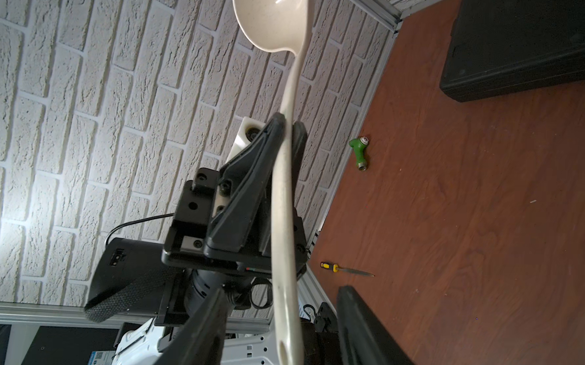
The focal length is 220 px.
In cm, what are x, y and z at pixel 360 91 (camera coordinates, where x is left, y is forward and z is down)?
(-20.9, 68.2, -26.2)

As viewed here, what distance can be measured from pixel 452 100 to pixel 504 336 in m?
0.35

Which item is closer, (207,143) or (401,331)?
(401,331)

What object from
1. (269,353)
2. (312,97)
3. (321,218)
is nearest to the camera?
(269,353)

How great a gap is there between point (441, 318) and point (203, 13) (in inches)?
28.22

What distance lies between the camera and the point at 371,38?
2.097 feet

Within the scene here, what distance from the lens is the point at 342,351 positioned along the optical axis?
92 mm

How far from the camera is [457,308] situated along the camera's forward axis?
0.34 m

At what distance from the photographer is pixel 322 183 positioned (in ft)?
2.43

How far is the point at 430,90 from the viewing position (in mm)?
465

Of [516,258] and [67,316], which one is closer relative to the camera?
[516,258]

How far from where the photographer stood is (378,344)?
66 mm

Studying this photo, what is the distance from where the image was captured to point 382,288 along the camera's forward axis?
45.5cm

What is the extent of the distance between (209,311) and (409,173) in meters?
0.47

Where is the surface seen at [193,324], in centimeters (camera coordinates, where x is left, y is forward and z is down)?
(3.3, 7.3, 4.4)

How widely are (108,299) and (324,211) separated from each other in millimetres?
637

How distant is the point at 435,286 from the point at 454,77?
1.039 feet

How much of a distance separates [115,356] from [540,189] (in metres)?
0.63

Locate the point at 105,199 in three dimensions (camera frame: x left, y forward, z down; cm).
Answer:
(46.8, 53.9, 3.9)

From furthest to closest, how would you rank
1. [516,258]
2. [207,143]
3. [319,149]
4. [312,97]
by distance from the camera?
[319,149], [312,97], [207,143], [516,258]

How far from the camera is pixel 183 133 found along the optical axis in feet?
1.80

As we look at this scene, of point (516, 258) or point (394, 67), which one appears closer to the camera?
point (516, 258)

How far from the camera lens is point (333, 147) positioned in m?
0.71
